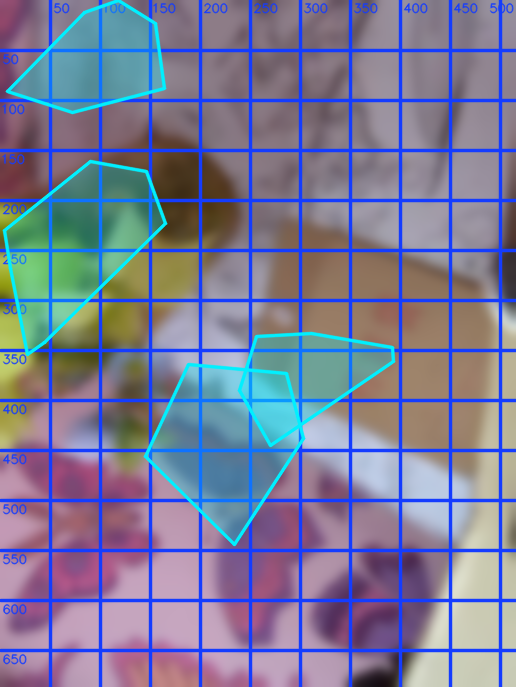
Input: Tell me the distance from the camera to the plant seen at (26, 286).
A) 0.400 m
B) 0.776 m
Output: A
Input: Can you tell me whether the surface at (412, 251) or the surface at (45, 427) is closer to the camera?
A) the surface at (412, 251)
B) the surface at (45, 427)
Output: A
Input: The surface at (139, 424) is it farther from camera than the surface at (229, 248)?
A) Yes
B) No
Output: B
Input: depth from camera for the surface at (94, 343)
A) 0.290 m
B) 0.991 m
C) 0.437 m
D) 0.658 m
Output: C
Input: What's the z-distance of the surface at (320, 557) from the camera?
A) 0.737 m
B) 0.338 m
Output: A
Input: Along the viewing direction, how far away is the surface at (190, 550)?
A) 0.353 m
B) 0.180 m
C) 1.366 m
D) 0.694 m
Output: D
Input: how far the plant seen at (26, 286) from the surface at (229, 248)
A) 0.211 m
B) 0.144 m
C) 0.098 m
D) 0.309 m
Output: A
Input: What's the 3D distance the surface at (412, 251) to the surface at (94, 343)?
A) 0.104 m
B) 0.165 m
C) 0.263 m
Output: C
